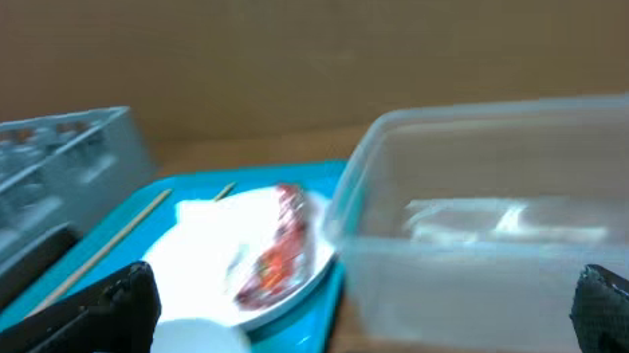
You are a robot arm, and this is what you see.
(1) In 3D, how far are the fingertips from the teal plastic tray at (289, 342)?
Solution: 26.1 centimetres
